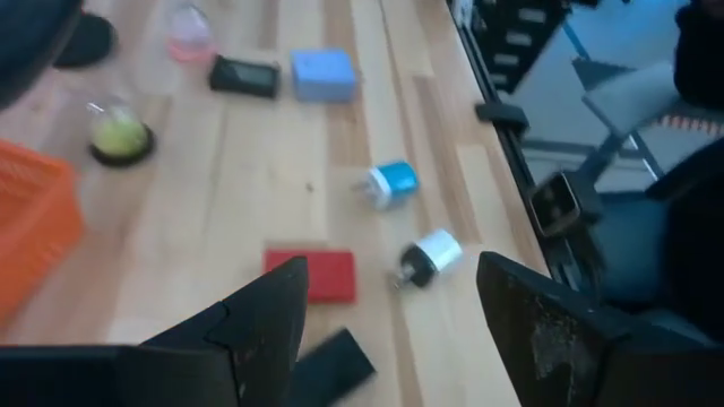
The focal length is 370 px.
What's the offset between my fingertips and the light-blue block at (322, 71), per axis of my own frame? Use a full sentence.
For the jaws to reach the light-blue block at (322, 71), they need to travel 5.1 cm left, 5.8 cm up and 27.5 cm forward.
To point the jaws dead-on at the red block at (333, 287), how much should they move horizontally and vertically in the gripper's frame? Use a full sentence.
The alignment correction needed for the red block at (333, 287) in the end effector's frame is 3.2 cm left and 7.9 cm down.
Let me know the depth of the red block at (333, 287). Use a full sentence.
The red block at (333, 287) lies at roughly 24.6 cm from the camera.
